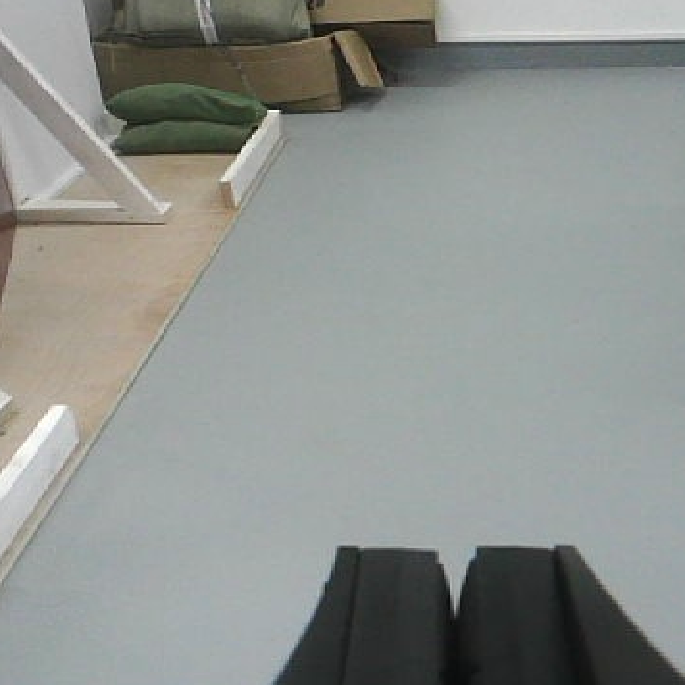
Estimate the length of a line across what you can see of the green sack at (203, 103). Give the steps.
Real size ≈ 46.9 cm
Opposite edges: (108, 103), (260, 103)
Size in pixels = 260 - 108 = 152 px
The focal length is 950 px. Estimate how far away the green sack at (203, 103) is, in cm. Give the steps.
Depth = focal length · real size / size in pixels = 950 · 46.9 / 152 = 293.1 cm
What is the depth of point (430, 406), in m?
1.789
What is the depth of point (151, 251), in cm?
240.0
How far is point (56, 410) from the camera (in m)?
1.638
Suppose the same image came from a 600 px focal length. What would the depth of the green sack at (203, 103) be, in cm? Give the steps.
Depth = focal length · real size / size in pixels = 600 · 46.9 / 152 = 185.1 cm
